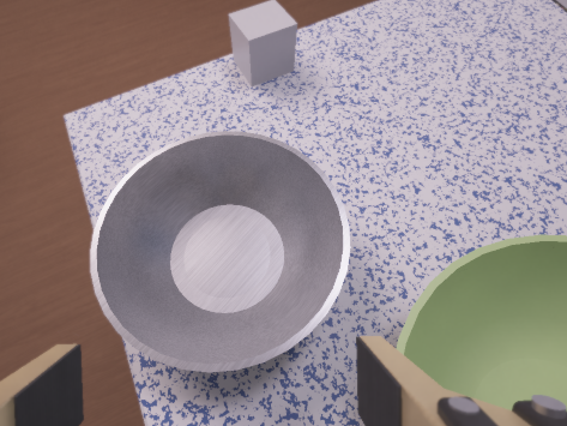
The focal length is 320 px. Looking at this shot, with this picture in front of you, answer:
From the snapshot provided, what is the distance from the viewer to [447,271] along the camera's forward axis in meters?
0.144

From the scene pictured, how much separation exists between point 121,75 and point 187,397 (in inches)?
52.60

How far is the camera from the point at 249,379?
157mm

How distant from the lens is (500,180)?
0.719 feet

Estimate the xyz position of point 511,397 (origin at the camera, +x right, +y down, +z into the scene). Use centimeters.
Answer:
(10.1, 8.3, 15.7)

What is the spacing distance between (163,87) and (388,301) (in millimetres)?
229

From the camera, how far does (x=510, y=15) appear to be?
0.997 ft

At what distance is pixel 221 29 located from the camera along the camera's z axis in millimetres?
1317

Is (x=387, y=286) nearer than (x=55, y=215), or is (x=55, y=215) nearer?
(x=387, y=286)

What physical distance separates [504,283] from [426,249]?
40 millimetres

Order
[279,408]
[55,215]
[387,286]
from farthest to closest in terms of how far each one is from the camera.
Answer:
[55,215]
[387,286]
[279,408]

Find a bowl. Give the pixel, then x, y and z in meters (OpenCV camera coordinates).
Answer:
[219,251], at (-0.038, 0.022, 0.184)

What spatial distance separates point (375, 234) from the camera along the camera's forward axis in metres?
0.198

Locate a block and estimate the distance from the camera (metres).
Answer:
(263, 41), 0.227 metres

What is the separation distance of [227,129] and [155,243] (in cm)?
10.3

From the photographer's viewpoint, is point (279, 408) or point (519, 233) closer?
point (279, 408)

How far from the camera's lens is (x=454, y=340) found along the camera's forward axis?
6.31 inches

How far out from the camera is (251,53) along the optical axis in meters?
0.230

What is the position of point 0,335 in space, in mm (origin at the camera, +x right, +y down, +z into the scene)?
(-707, 305, 718)
